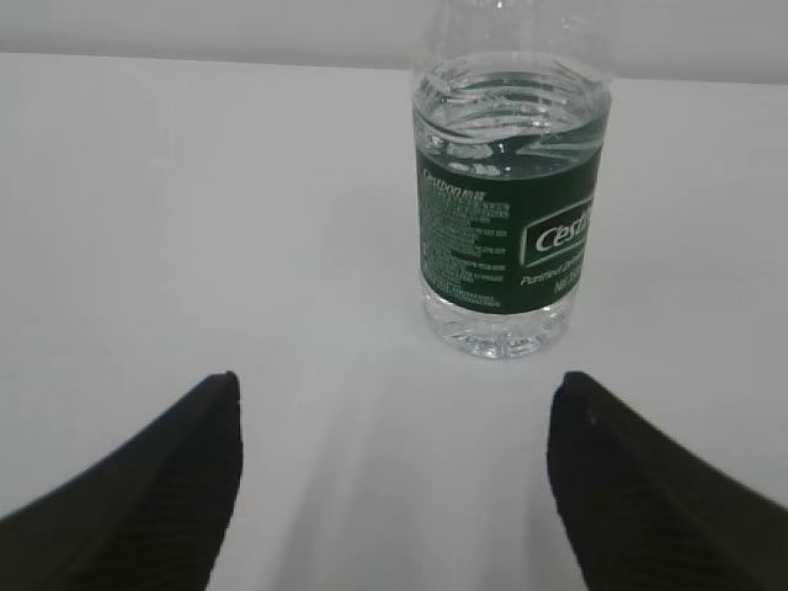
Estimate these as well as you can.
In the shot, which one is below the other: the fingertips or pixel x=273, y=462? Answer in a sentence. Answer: Pixel x=273, y=462 appears below the fingertips in the shot.
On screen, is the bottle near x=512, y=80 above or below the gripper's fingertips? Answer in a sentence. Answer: In the photo, the bottle near x=512, y=80 is above the gripper's fingertips.
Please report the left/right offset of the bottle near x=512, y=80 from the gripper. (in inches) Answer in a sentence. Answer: The arm's lateral step to align the jaws with the bottle near x=512, y=80 is 1.3 in to the right.
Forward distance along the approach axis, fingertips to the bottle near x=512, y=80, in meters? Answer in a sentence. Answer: The along-axis distance from the fingertips to the bottle near x=512, y=80 works out to 0.068 m.
